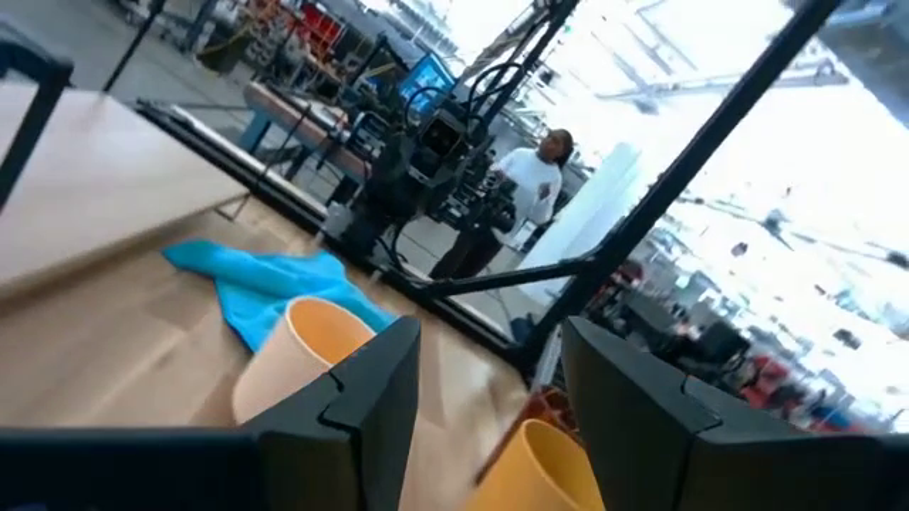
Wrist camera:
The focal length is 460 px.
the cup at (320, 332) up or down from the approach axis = Down.
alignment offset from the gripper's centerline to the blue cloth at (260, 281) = 0.22m left; 0.13m down.
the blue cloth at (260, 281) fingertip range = 0.43m.
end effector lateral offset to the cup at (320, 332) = 0.12m left.
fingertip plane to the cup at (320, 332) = 0.23m.
